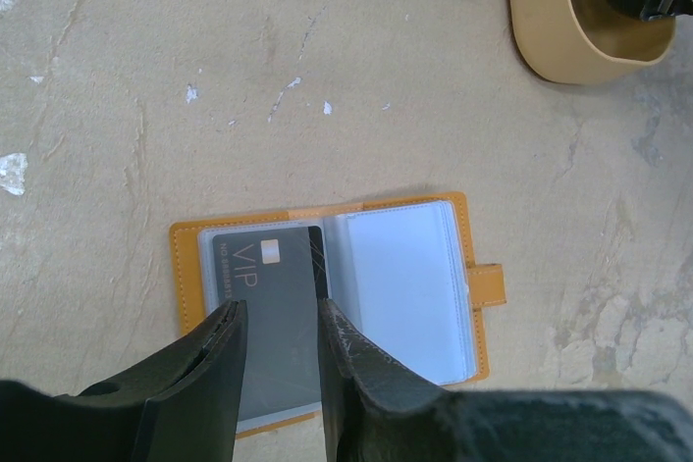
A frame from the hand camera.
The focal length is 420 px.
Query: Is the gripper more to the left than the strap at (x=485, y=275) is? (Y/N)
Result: Y
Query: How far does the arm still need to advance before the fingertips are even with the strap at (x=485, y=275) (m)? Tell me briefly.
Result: Roughly 0.055 m ahead of the tips.
